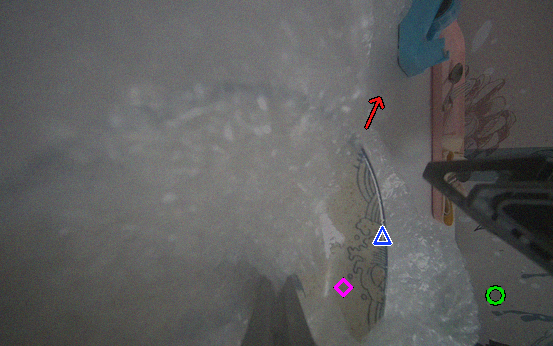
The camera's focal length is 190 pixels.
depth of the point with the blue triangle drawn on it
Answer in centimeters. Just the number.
13
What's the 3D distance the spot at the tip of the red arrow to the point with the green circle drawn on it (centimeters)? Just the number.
76
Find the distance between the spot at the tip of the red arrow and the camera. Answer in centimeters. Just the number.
21
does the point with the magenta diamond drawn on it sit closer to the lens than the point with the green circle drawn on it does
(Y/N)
Y
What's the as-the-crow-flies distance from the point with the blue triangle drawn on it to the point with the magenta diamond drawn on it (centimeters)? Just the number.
4
